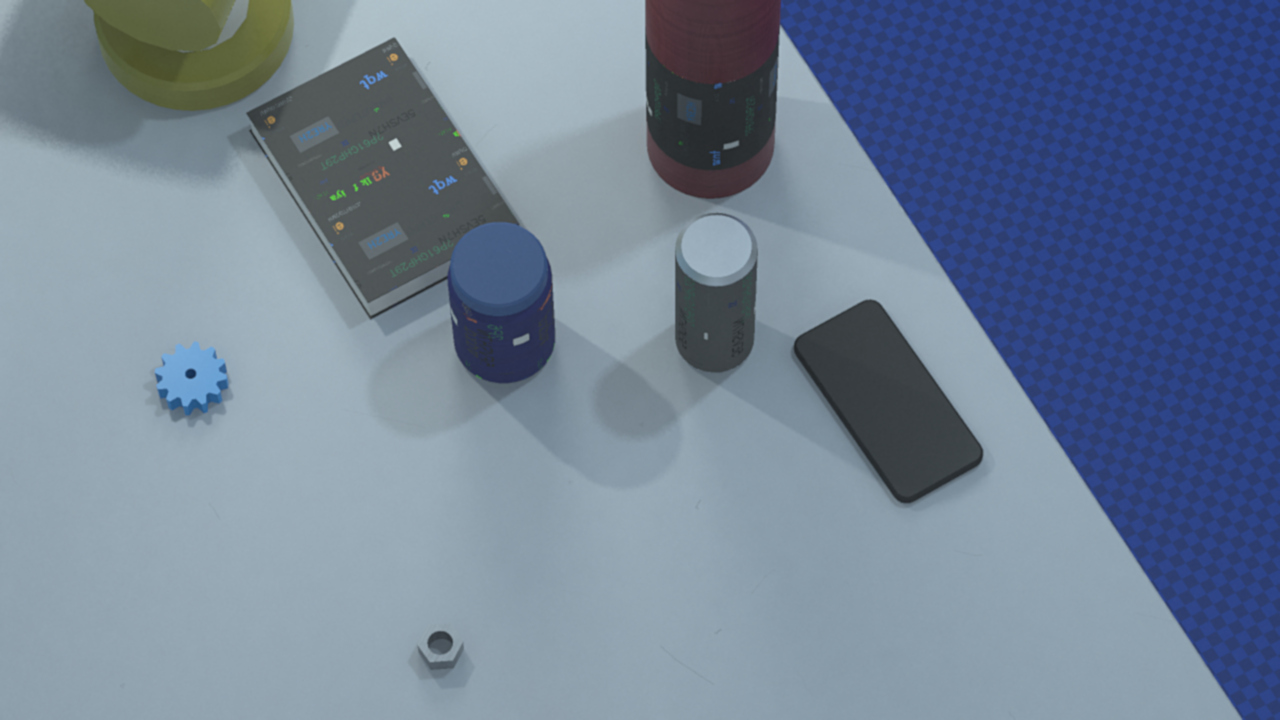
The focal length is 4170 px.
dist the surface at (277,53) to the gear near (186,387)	0.26 m
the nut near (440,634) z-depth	2.69 m
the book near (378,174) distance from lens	2.82 m
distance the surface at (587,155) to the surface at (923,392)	0.29 m
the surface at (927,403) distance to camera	2.76 m
